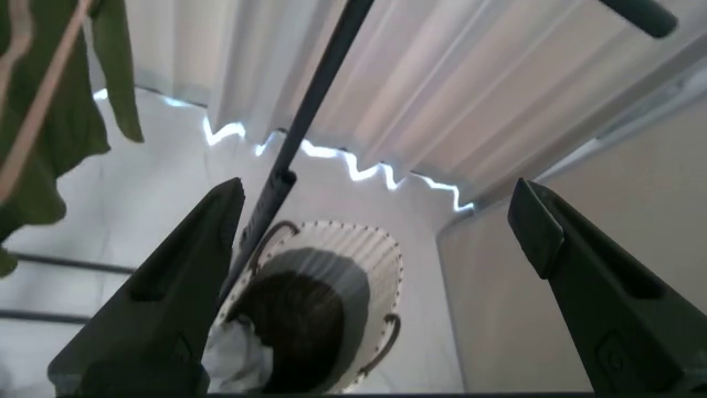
Who's farther from the camera here, the point at (598, 153) or the point at (410, 258)? Answer: The point at (410, 258)
depth from camera for the point at (529, 67)
Roughly is fine. Answer: Around 117 cm
Less than 60 cm from the camera: is that where the point at (371, 318) is? Answer yes or no. Answer: No
what's the real distance the point at (549, 317) to the point at (598, 153)
Roughly is fine. Answer: Around 53 cm
